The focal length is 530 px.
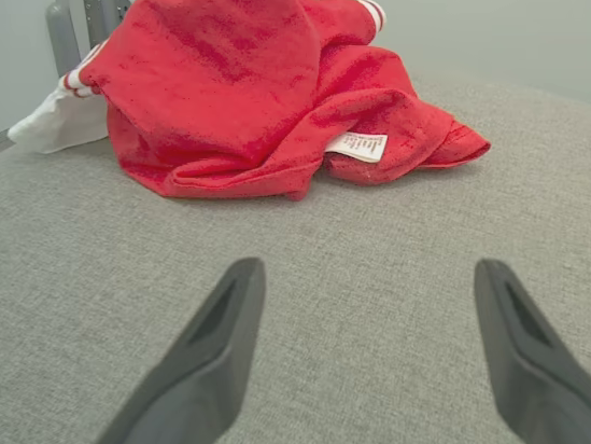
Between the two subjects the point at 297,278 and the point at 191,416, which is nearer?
the point at 191,416

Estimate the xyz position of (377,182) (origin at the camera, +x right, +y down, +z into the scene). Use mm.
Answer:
(44, -21, 282)

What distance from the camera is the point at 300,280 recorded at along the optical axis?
0.232 metres

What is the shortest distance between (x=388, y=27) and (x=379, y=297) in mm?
607

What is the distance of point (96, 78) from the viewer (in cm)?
27.4

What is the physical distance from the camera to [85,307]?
21.9 centimetres

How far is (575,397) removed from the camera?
0.238 feet

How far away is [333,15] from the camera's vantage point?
0.331 meters

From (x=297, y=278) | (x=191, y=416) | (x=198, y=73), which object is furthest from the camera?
(x=198, y=73)

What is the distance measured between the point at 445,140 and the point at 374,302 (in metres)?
0.114

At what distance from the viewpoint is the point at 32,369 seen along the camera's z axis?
0.645 feet

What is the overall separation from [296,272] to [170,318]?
57mm

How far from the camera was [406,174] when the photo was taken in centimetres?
29.8

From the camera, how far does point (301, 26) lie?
27.6 cm

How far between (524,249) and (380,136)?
0.318 feet

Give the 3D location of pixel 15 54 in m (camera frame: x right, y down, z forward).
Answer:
(-0.409, -0.245, 0.826)

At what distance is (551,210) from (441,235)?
0.073 m

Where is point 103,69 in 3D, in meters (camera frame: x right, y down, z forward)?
(-0.093, -0.075, 0.274)

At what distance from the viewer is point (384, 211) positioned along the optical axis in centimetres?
27.0

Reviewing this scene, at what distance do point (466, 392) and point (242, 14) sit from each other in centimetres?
20.6

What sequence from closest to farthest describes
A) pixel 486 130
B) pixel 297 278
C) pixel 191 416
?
pixel 191 416 → pixel 297 278 → pixel 486 130

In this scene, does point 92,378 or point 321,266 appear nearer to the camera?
point 92,378

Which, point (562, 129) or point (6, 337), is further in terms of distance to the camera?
point (562, 129)
